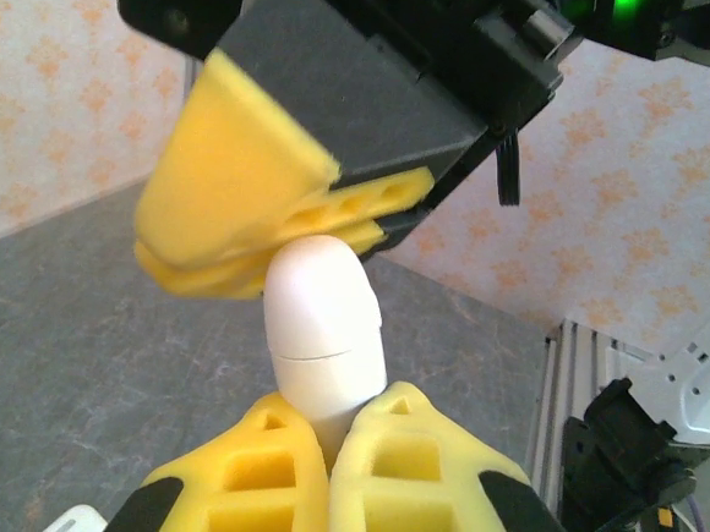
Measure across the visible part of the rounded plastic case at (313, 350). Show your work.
Real size ≈ 2.0 cm
Endpoints: (272, 361), (381, 334)
Size in pixels = sqrt((381 - 272)^2 + (361 - 334)^2) = 112 px
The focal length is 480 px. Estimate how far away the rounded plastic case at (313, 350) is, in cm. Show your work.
Distance from the camera = focal length * real size / size in pixels = 480 * 2.0 / 112 = 8.6 cm
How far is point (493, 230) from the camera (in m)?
0.749
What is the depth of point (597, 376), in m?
0.649
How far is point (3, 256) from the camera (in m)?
0.614
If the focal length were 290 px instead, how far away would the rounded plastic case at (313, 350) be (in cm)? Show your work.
Distance from the camera = focal length * real size / size in pixels = 290 * 2.0 / 112 = 5.2 cm
